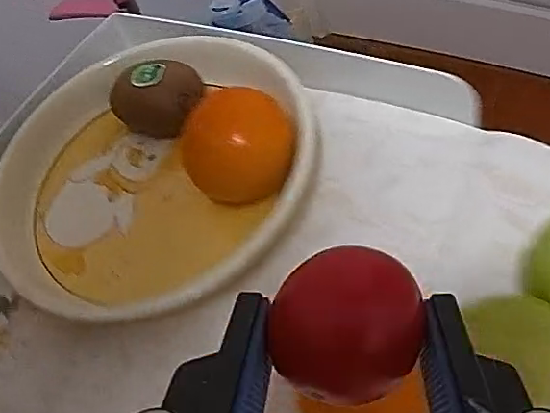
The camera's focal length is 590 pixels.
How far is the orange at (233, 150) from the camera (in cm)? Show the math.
Real span ≈ 5.8 cm
Edges: (198, 186), (279, 105)
Apparent span = √((279 - 198)² + (186 - 105)²) = 115 px
Distance from the camera = focal length · real span / apparent span = 590 · 5.8 / 115 = 29.8 cm
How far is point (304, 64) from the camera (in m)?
0.35
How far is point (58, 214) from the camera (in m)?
0.32
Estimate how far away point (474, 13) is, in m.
1.31
